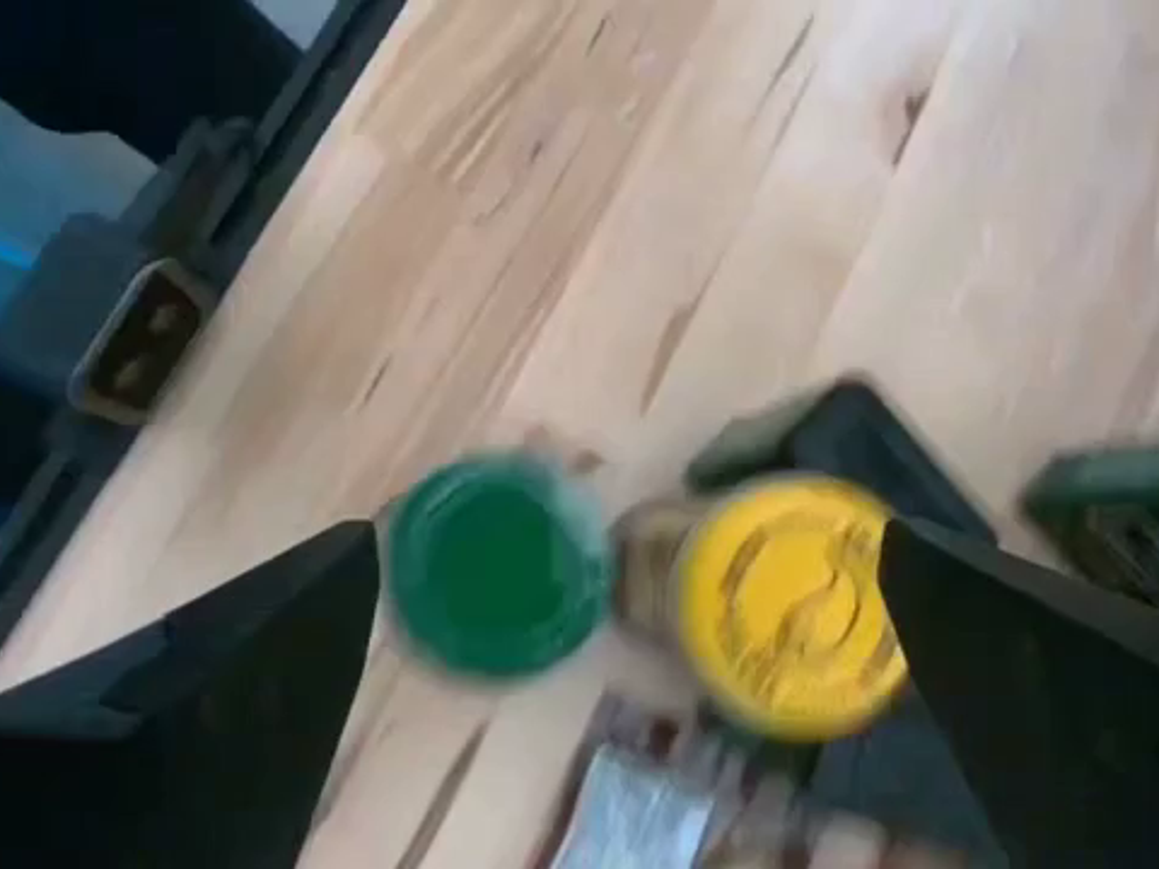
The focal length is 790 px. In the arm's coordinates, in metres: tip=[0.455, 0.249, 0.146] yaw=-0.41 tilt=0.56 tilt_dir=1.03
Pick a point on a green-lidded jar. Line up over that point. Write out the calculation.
Green-lidded jar: pixel (496, 534)
Spot straight below the gripper: (601, 569)
Offset right in the image ≈ -0.019 m
Offset up in the image ≈ 0.006 m
Image right, in the arm's axes = (cos(yaw), sin(yaw)) = (cos(-0.41), sin(-0.41)) = (0.917, -0.399)
Image up, in the arm's axes = (-sin(yaw), cos(yaw)) = (0.399, 0.917)
Move = offset right · image right + offset up · image up = -0.019 · (0.917, -0.399) + 0.006 · (0.399, 0.917) = (-0.015, 0.013) m
Target = tip + move = (0.455, 0.249) + (-0.015, 0.013) = (0.440, 0.262) m
Length of the move = √((-0.015)² + 0.013²) = 0.01985 m
Lined up before moving (within 0.02 m)? 0.01985 < 0.02, so yes
